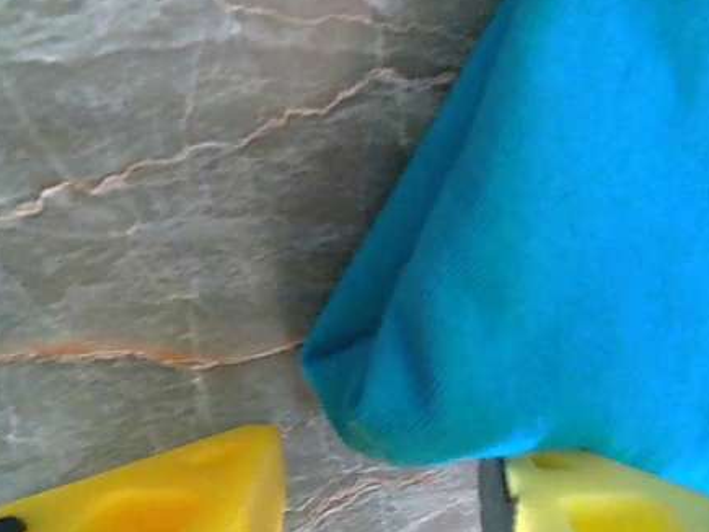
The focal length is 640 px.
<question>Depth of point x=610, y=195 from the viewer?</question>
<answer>about 8.6 centimeters</answer>
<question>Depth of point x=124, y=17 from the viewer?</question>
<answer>about 6.3 centimeters</answer>
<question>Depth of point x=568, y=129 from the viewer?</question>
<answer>about 8.0 centimeters</answer>
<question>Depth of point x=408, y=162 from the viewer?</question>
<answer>about 8.3 centimeters</answer>
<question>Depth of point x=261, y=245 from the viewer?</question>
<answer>about 8.1 centimeters</answer>
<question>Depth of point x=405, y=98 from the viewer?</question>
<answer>about 7.8 centimeters</answer>
